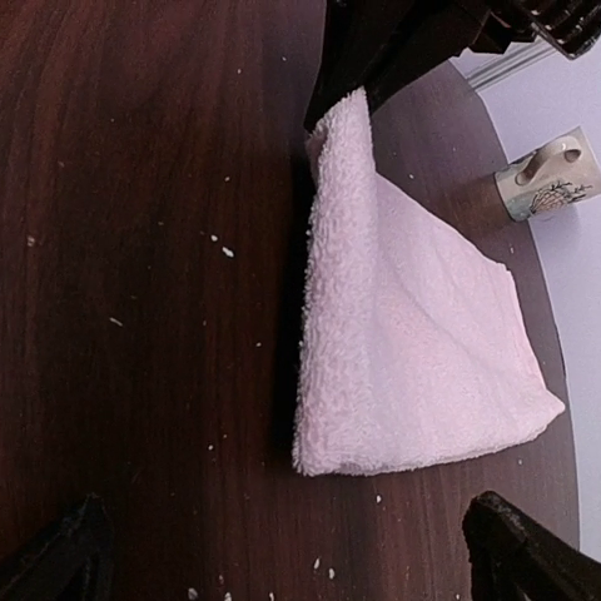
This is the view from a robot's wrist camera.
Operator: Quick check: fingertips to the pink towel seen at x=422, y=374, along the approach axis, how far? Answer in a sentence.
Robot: Ignoring sideways offset, the pink towel seen at x=422, y=374 is ahead of the fingertips along the gripper's pointing direction by 0.093 metres.
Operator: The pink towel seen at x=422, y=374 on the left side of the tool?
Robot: no
